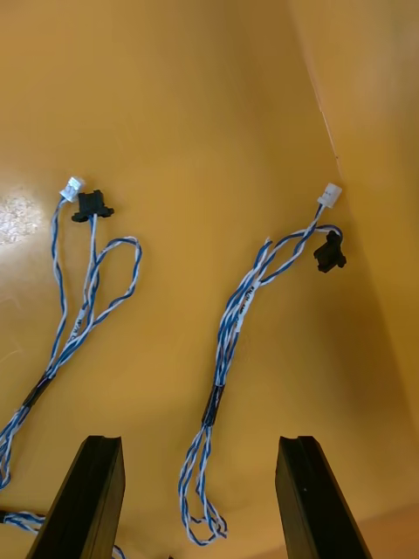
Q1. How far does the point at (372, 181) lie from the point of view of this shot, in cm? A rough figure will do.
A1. 12 centimetres

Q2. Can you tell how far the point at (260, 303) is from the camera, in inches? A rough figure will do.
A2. 6 inches

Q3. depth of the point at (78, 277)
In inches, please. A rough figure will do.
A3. 5 inches

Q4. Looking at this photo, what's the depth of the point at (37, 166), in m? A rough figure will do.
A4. 0.13 metres

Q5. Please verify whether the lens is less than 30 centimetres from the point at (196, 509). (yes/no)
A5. Yes

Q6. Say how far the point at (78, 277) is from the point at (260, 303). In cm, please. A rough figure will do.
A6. 7 centimetres

